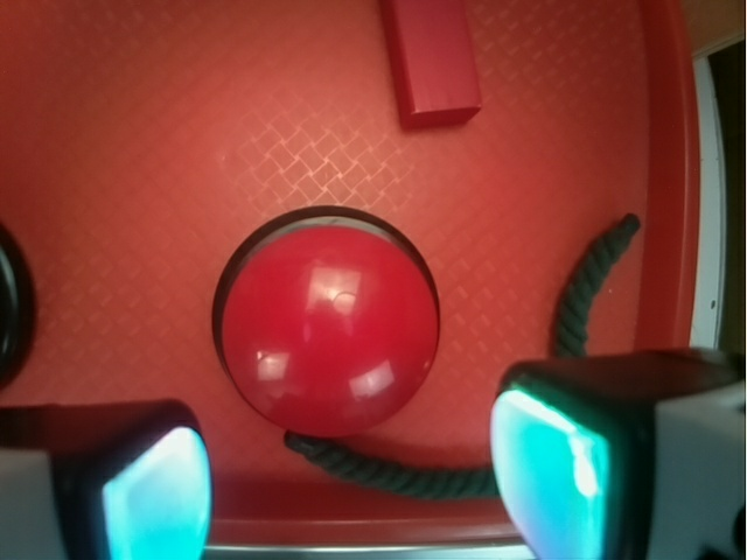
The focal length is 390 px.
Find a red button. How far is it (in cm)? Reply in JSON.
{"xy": [328, 338], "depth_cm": 11.5}
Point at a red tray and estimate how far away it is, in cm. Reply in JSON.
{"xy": [167, 125], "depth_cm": 14.1}
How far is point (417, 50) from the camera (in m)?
0.13
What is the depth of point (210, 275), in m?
0.15
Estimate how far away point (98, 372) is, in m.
0.14
